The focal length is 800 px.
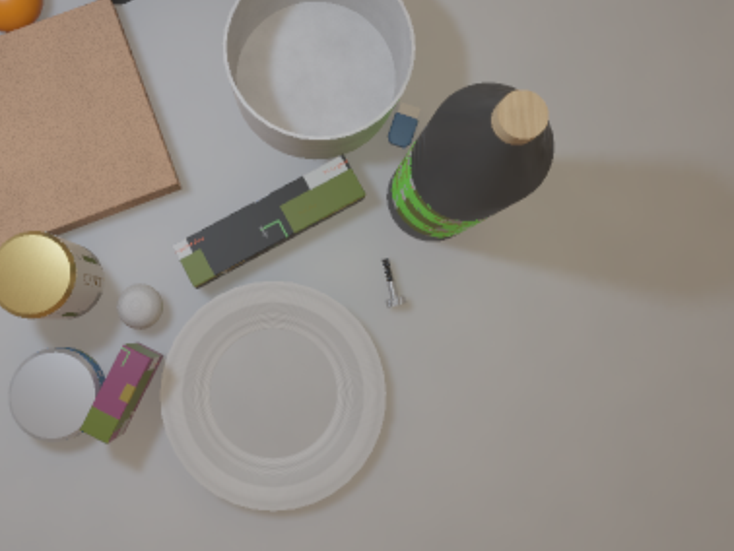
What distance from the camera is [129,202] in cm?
73.2

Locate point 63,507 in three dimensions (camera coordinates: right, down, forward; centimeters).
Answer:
(-28.5, 21.8, 73.7)

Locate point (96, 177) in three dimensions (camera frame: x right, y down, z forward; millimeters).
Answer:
(-255, -92, 724)

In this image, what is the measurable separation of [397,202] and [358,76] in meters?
0.149

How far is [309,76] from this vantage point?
0.780m

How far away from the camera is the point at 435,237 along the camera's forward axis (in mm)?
750

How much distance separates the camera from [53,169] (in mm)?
721

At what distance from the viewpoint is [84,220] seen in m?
0.730

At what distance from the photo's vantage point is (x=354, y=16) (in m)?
0.788

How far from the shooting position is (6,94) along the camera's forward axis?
2.364ft

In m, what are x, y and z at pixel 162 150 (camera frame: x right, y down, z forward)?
(-0.193, -0.118, 0.731)

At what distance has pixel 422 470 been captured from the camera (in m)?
0.771

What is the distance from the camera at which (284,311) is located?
75.7 cm
